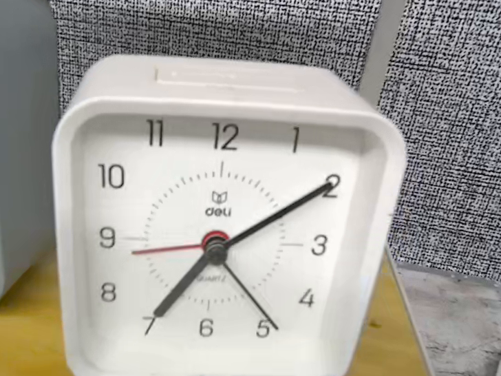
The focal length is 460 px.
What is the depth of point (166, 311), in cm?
13.4
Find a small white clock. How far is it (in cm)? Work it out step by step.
Position in the image: (230, 169)
Endpoints: (57, 222), (386, 234)
Apparent span = √((386 - 57)² + (234 - 222)²) = 329 px
Real span ≈ 8.3 cm
Depth = focal length · real span / apparent span = 460 · 8.3 / 329 = 11.6 cm
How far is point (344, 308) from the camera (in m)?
0.12
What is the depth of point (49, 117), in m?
0.15
